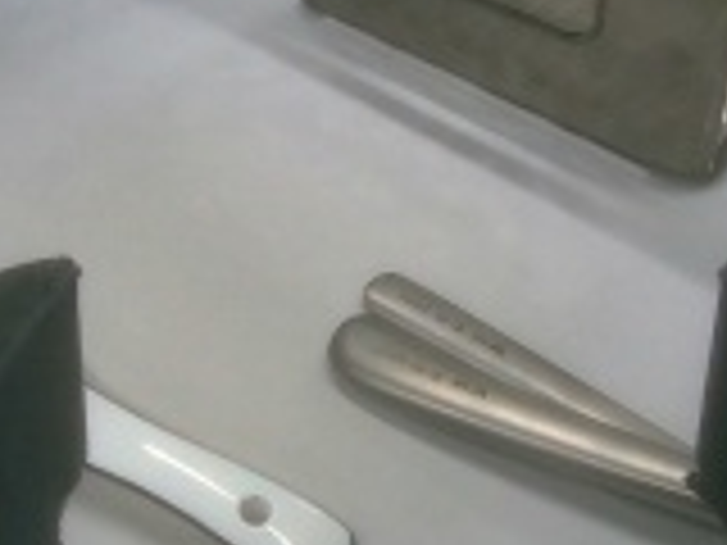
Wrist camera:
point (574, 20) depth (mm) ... 255
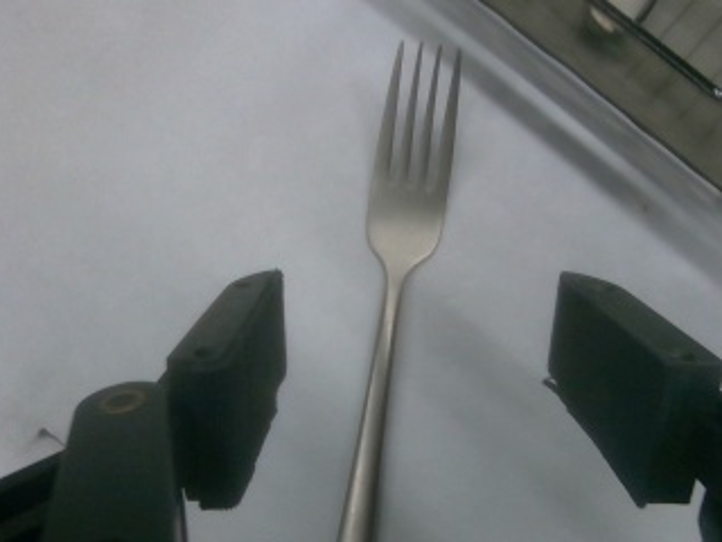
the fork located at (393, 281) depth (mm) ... 154
